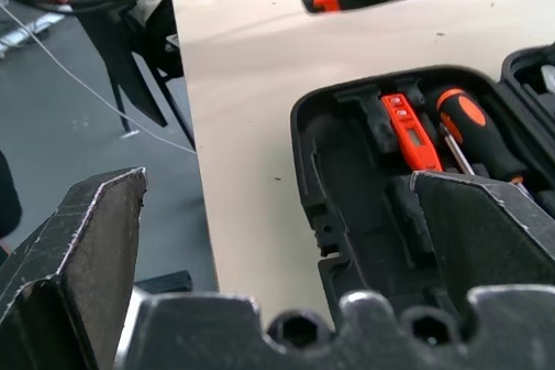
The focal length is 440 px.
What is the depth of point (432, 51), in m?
0.369
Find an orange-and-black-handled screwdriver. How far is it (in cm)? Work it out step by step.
Pixel: (475, 132)
Opposite edges: (464, 150), (496, 127)
Apparent size = √((496 - 464)² + (150 - 127)²) = 39 px
Physical size ≈ 2.4 cm
Distance from the camera = focal length · physical size / apparent size = 440 · 2.4 / 39 = 27.1 cm
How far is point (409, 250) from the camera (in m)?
0.230
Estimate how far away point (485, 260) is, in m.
0.074
